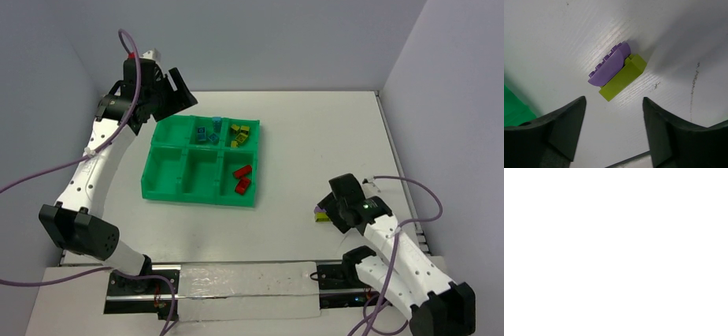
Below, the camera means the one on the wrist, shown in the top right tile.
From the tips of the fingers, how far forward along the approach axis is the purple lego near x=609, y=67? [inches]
1.3 in
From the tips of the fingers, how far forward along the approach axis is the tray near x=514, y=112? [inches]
2.0 in
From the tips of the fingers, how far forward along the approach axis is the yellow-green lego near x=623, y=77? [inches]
1.0 in
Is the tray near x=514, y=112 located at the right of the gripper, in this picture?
no
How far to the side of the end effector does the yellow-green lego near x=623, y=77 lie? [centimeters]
right by 1.0 cm
